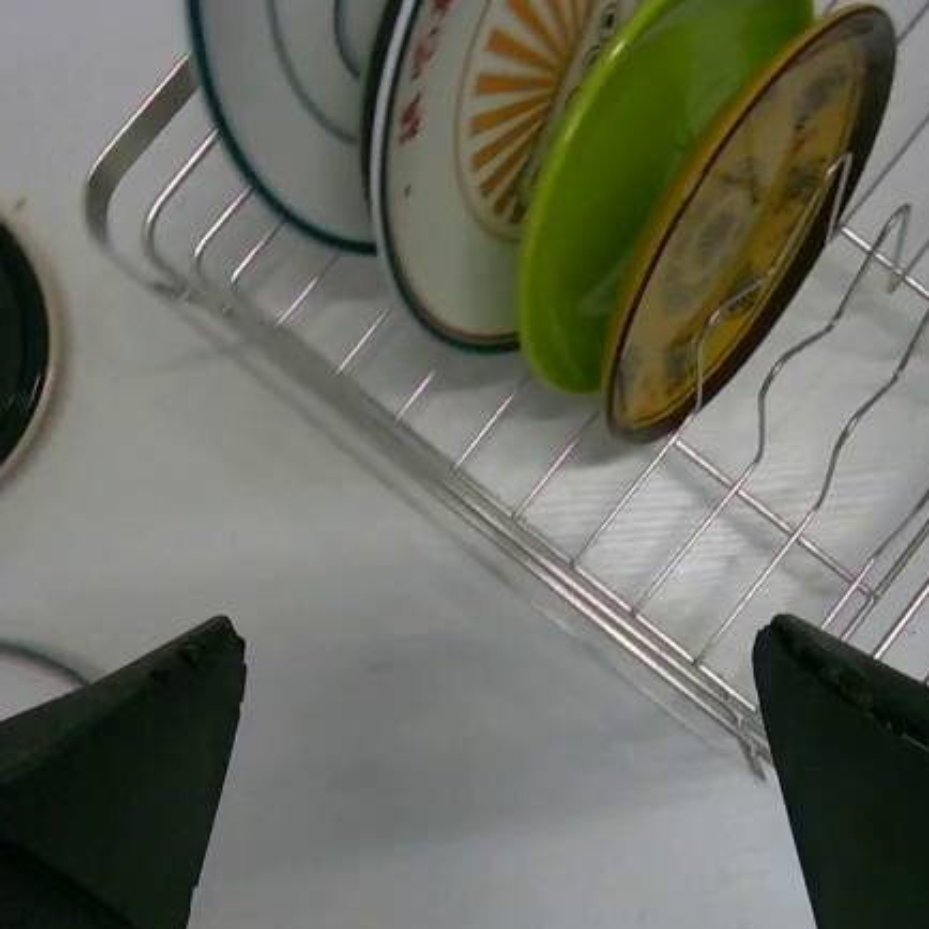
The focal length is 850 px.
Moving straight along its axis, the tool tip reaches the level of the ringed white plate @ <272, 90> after 0.166 m.
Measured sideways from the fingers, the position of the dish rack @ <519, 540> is 0.008 m to the right.
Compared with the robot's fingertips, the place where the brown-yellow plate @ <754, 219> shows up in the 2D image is higher.
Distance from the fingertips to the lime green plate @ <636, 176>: 0.162 m.
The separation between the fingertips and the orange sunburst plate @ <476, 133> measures 0.160 m.
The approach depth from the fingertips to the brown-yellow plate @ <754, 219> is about 0.183 m.
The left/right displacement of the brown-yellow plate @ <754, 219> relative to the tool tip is 0.089 m to the right.
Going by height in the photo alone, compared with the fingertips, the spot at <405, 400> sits higher.
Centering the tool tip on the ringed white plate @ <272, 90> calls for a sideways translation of 0.063 m to the left.
